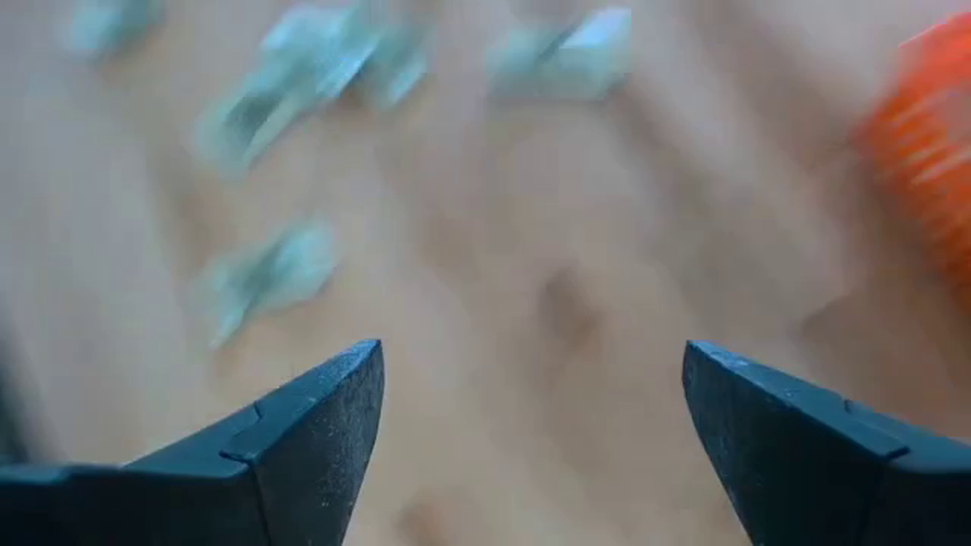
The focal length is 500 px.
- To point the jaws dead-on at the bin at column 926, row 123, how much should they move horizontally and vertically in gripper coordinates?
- Right 0.14 meters, up 0.05 meters.
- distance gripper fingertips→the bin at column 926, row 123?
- 0.17 meters.
